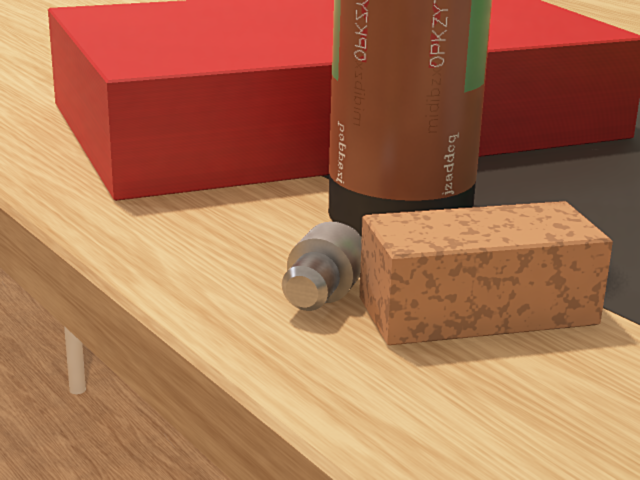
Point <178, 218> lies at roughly three hundred sixty-one millimetres from the camera.
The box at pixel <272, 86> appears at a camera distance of three hundred seventy-eight millimetres.
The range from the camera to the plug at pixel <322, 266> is two hundred ninety-two millimetres.
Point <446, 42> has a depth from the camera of three hundred twenty millimetres.
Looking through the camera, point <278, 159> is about three hundred ninety millimetres away.
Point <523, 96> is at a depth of four hundred twenty-one millimetres.
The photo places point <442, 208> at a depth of three hundred forty-four millimetres.
